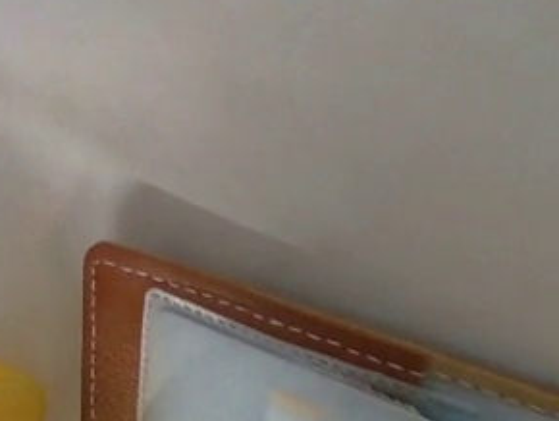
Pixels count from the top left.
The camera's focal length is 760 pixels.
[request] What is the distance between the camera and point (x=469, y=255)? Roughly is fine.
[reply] approx. 4 inches
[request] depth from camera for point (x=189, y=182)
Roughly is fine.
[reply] approx. 5 inches
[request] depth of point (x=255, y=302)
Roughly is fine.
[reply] approx. 5 inches
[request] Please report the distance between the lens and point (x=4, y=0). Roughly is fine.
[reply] approx. 5 inches
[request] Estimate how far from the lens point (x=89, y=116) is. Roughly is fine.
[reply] approx. 5 inches
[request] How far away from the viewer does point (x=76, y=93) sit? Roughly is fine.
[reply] approx. 5 inches
